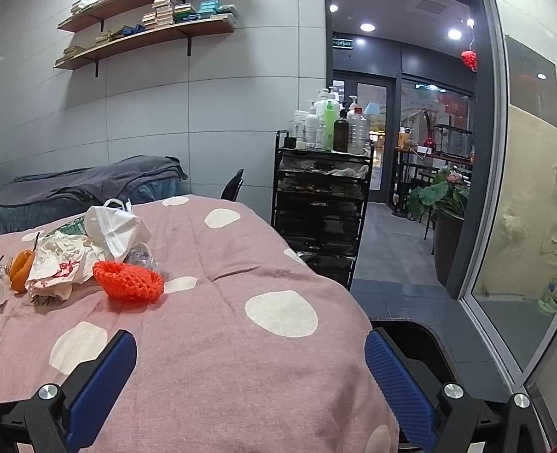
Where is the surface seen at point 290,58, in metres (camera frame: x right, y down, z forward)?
(0.079, -0.851, 1.253)

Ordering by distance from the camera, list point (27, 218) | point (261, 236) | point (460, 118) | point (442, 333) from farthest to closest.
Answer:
point (460, 118), point (442, 333), point (27, 218), point (261, 236)

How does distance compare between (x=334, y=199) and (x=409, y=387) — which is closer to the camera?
(x=409, y=387)

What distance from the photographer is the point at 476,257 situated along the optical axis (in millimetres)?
1403

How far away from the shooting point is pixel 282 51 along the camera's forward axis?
1.244 metres

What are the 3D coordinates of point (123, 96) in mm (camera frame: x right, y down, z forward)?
(-906, -815, 1400)

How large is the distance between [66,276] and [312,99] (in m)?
1.325

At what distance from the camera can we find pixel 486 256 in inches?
53.38

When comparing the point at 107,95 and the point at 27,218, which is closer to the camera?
the point at 27,218

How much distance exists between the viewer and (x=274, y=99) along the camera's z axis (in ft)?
4.382

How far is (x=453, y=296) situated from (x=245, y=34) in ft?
6.416

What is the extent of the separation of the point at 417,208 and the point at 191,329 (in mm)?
2215

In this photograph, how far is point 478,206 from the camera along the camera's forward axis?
4.405 feet

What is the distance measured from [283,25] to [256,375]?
153.0cm

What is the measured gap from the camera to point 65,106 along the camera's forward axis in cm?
144.7

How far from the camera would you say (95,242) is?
0.337 m

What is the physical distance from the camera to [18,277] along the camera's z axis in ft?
0.885

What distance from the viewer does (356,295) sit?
1.579m

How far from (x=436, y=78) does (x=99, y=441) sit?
505.9 cm

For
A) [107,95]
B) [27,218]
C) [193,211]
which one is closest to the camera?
[193,211]

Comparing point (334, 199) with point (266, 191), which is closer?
point (334, 199)

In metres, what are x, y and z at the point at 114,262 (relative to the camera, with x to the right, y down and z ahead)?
(-0.186, 0.038, 0.281)

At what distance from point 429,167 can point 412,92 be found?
3.918 ft
